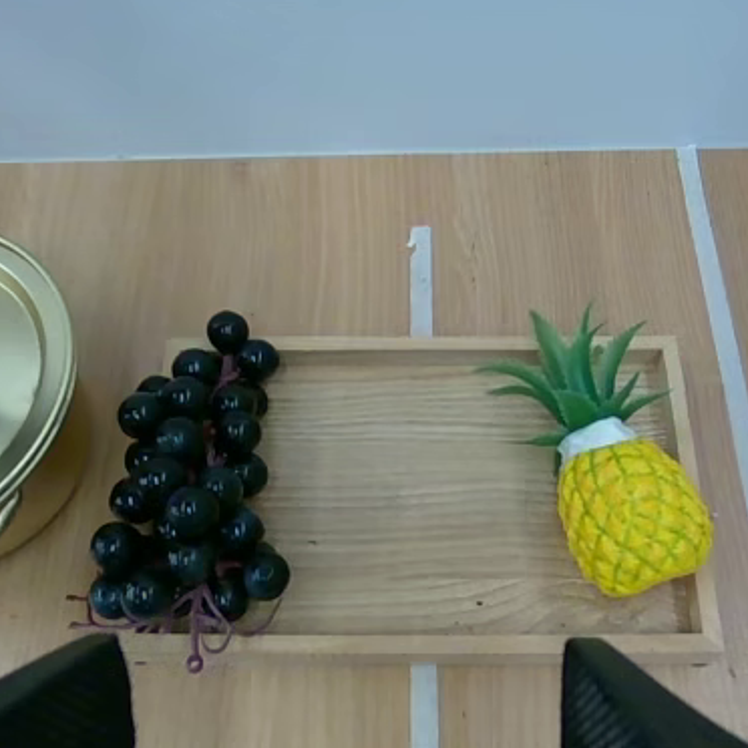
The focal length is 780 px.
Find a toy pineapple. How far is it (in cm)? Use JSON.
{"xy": [636, 517], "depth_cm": 31.3}
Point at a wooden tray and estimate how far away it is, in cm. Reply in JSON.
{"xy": [409, 511], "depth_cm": 37.5}
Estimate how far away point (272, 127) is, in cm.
46.4
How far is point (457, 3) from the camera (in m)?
0.39
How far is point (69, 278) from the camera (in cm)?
44.6
